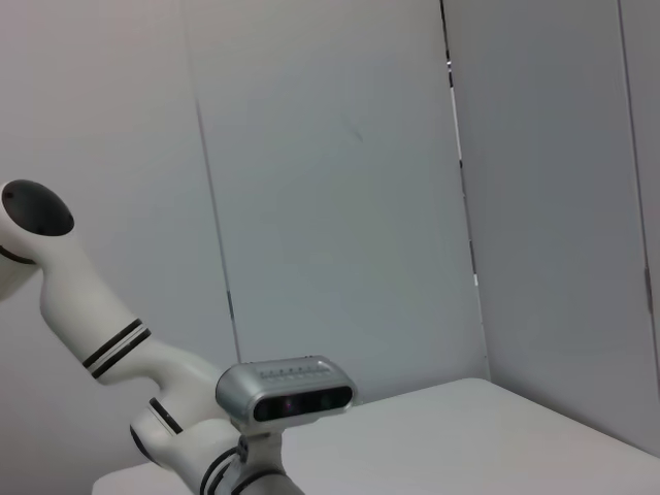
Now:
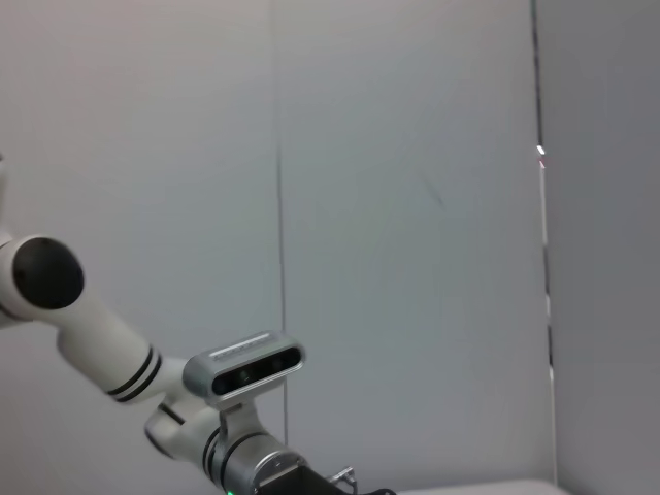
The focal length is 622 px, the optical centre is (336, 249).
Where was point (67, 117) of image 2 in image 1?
out of view
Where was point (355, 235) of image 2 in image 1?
[282, 178]
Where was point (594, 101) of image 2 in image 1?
[492, 24]
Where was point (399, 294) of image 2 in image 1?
[331, 228]
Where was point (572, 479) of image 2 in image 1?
[502, 372]
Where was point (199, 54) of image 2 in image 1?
[100, 12]
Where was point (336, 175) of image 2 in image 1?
[256, 121]
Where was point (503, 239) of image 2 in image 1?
[422, 165]
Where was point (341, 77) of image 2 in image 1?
[248, 22]
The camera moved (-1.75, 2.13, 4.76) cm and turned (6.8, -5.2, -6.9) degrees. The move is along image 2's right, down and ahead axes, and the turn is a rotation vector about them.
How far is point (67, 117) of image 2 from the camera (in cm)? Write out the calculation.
In image 1: out of view, so can't triangulate
Depth by eye ~ 82.0 cm
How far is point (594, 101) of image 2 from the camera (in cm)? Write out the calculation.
In image 1: (492, 24)
Lens distortion: small
Corrected for the turn = (492, 24) rotated by (-6.8, 5.2, 6.9) degrees = (569, 122)
Shift in x = 569 - 594 = -25 px
Pixels from centre = 569 - 336 = 233 px
Depth = (focal length * move right - pixels from centre * move ahead) / shift = (622 * (-1.75) - 233 * 4.76) / (-25) = (-1088.5 - 1109.08) / (-25) = -2197.58 / (-25) = 87.9 cm
